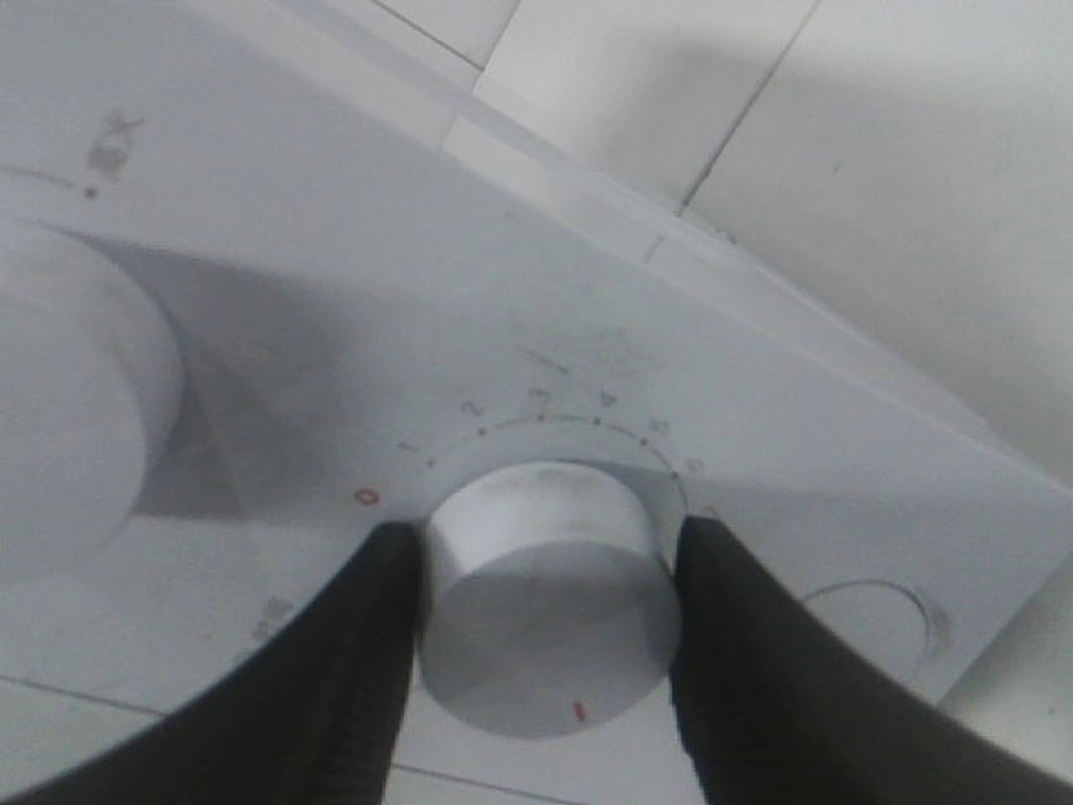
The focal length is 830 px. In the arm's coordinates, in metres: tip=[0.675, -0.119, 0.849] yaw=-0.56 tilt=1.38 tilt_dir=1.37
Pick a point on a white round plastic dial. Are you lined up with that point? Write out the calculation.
White round plastic dial: pixel (552, 612)
Going straight down, the gripper lands at: (538, 588)
Offset right in the image ≈ 0.009 m
Offset up in the image ≈ -0.010 m
Image right, in the arm's axes = (cos(yaw), sin(yaw)) = (cos(-0.56), sin(-0.56)) = (0.847, -0.531)
Image up, in the arm's axes = (-sin(yaw), cos(yaw)) = (0.531, 0.847)
Move = offset right · image right + offset up · image up = 0.009 · (0.847, -0.531) + (-0.010) · (0.531, 0.847) = (0.002, -0.013) m
Target = tip + move = (0.675, -0.119) + (0.002, -0.013) = (0.677, -0.132) m
Distance to move = √(0.002² + (-0.013)²) = 0.013 m
Lined up (within 0.02 m)? 0.013 < 0.02, so yes
